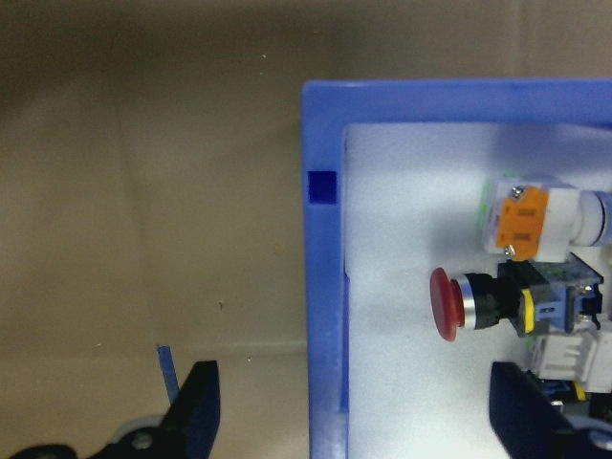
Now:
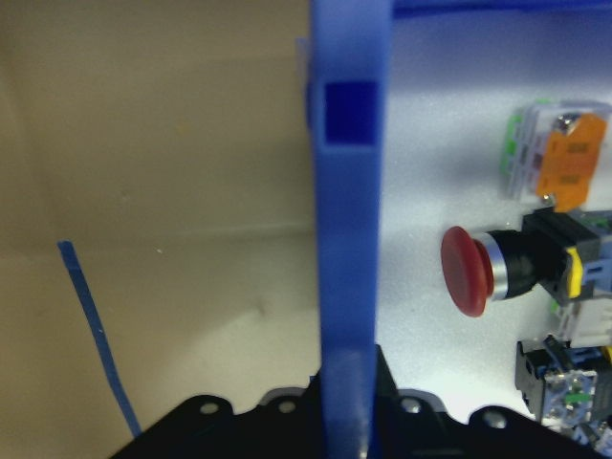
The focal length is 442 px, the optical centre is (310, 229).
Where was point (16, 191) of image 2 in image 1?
[128, 300]
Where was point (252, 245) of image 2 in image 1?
hidden
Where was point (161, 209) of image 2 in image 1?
[254, 321]
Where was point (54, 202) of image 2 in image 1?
[159, 310]
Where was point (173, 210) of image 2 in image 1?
[266, 322]
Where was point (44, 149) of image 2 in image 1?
[157, 264]
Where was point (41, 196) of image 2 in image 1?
[149, 305]
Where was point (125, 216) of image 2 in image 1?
[221, 326]
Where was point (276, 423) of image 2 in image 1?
on the gripper
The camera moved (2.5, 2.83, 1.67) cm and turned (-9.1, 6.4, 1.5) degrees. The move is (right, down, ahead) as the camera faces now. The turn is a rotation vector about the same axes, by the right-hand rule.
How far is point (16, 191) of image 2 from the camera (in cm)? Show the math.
Match in image 1: (128, 300)
Lens distortion: small
With the camera's turn undone = (128, 300) rotated by (9.1, -6.4, -1.5) degrees = (71, 237)
Disparity in x = 71 - 16 = 55 px
Pixels from centre = 71 - 310 = -239 px
Depth = (focal length * move right - pixels from centre * move ahead) / disparity = (442 * 2.5 - (-239) * 1.67) / 55 = (1105 - (-399.13)) / 55 = 1504.13 / 55 = 27.3 cm
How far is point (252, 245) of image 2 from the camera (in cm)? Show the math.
Match in image 1: hidden, so can't triangulate
Depth: about 29.6 cm
